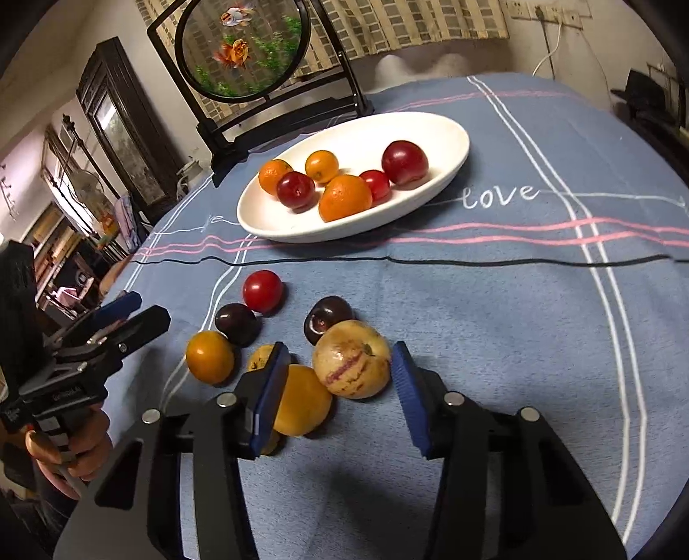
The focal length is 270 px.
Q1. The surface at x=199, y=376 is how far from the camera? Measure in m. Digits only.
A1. 0.154

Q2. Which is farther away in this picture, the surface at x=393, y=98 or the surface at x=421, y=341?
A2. surface at x=393, y=98

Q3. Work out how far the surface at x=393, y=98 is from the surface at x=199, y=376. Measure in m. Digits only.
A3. 0.555

